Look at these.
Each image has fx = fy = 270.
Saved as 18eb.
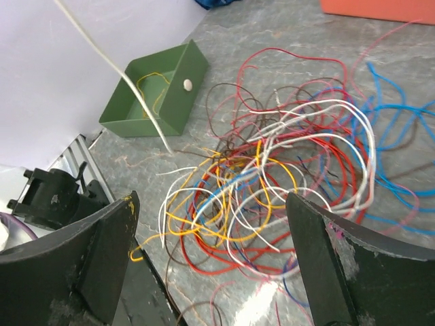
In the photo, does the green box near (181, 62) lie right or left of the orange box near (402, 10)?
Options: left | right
left
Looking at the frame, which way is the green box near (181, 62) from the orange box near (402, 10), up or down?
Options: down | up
down
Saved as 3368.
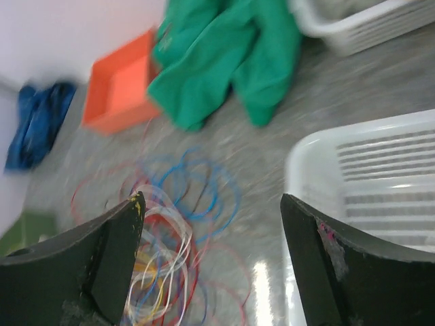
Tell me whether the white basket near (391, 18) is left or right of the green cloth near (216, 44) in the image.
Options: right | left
right
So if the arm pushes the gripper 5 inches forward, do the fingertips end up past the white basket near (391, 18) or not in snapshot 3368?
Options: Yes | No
No
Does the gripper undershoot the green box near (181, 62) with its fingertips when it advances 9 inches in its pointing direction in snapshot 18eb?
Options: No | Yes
Yes
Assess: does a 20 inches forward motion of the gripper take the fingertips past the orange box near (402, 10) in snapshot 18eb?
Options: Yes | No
Yes
